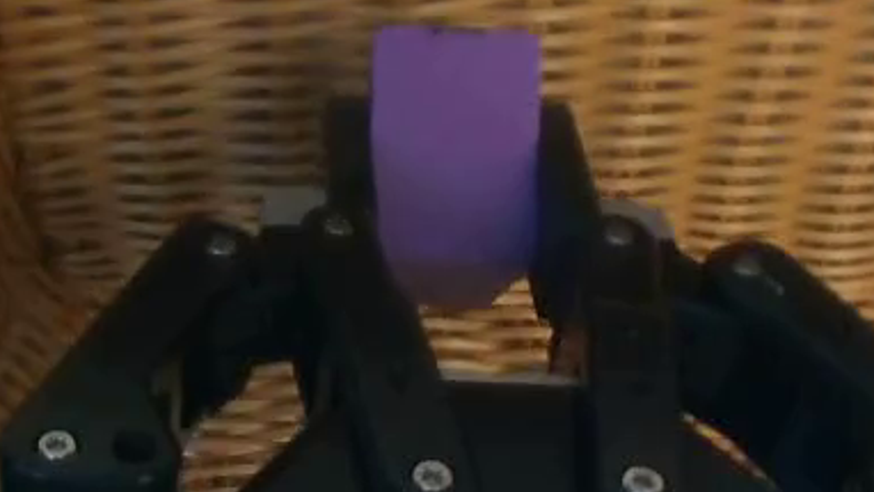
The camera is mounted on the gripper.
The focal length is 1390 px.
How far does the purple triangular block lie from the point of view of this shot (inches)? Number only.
8.2
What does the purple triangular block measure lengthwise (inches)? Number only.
1.6
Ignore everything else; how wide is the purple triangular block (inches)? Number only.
1.0
